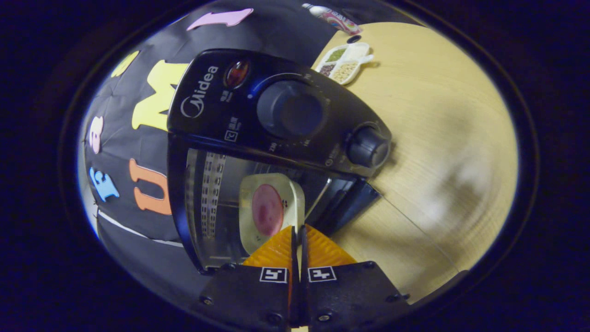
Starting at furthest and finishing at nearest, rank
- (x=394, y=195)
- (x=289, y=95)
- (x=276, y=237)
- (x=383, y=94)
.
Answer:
(x=383, y=94) → (x=394, y=195) → (x=276, y=237) → (x=289, y=95)

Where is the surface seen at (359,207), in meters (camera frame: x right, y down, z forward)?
(0.069, 0.049, 0.149)

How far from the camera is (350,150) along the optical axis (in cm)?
11.4

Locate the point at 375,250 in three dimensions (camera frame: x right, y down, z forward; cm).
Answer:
(9.8, 11.5, 13.5)

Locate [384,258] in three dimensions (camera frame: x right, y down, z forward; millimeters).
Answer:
(106, 124, 120)

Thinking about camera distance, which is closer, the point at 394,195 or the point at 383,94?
the point at 394,195

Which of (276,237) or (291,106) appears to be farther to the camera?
(276,237)

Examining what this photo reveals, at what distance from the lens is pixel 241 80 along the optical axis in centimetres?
6.1

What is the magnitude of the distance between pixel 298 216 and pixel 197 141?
0.117 meters

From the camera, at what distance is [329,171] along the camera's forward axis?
123mm

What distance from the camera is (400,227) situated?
0.399ft

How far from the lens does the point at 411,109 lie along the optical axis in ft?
0.420

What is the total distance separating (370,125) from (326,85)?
5.7 centimetres

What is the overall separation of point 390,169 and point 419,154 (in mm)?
43

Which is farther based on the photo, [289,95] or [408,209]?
[408,209]

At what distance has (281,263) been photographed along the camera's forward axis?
77 millimetres

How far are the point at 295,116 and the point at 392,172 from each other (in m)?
0.140

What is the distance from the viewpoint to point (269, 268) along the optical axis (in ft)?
0.211

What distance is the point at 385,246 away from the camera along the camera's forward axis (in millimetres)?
127

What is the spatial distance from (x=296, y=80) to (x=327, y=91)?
2.3cm

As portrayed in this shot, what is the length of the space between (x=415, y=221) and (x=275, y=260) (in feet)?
0.476

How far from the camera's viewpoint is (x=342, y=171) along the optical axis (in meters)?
0.129

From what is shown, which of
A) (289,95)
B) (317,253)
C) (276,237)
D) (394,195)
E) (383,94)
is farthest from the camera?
(383,94)
